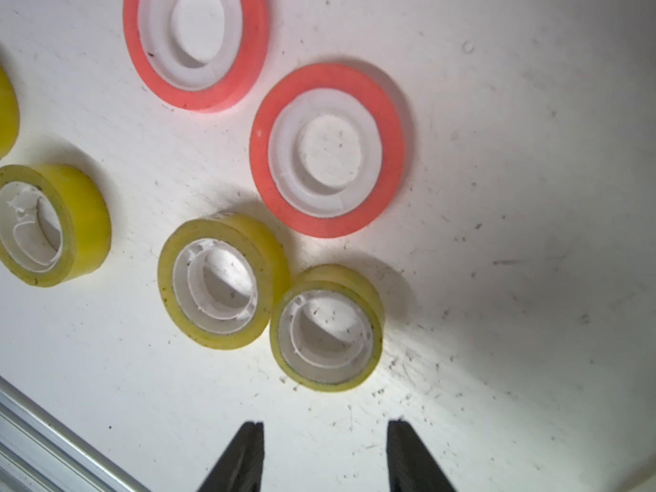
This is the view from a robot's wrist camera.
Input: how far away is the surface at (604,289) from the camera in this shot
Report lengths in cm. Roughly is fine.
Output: Approximately 11 cm.
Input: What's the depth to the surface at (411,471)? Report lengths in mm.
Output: I'd say 72 mm.
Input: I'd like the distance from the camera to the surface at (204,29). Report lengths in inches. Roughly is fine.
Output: Roughly 4 in from the viewpoint.
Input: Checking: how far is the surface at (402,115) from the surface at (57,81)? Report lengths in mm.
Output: Roughly 140 mm in a straight line.
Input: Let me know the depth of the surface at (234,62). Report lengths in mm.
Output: The surface at (234,62) sits about 109 mm away.
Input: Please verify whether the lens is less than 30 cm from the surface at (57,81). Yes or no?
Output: yes
